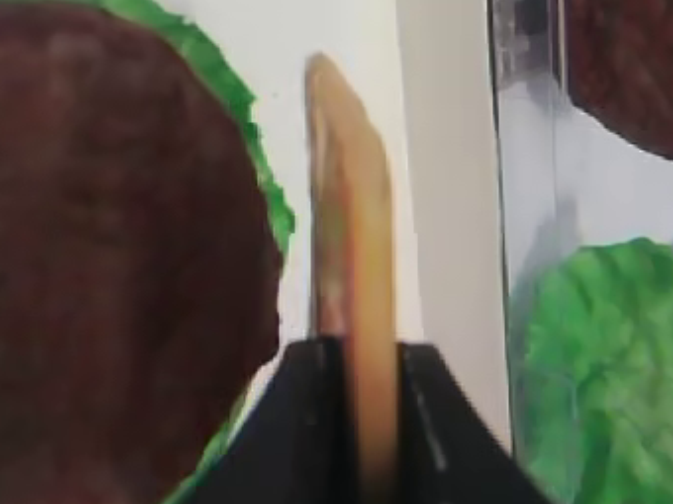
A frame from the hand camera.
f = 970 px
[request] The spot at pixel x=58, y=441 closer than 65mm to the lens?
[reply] No.
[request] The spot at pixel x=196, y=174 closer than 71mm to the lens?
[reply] No.
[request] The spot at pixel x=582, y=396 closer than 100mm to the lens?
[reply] No.
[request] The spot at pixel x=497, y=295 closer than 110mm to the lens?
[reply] No.
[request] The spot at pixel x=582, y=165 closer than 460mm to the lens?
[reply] Yes.
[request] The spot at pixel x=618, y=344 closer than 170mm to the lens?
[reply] No.
